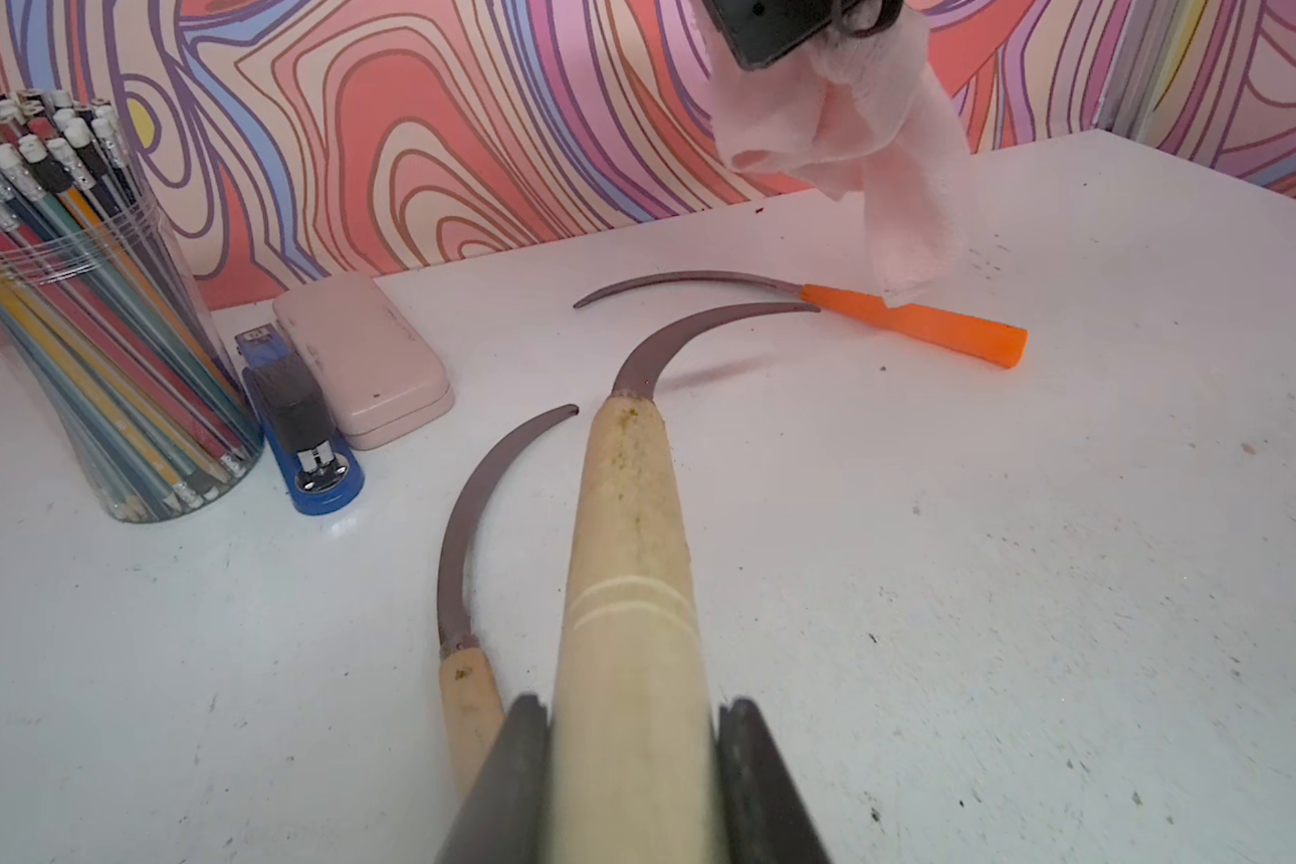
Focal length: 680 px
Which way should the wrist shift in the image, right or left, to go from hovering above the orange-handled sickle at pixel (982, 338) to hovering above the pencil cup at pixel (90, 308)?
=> left
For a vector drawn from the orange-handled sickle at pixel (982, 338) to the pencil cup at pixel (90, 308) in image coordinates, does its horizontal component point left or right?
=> left
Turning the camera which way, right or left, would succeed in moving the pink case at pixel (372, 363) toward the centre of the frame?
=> left
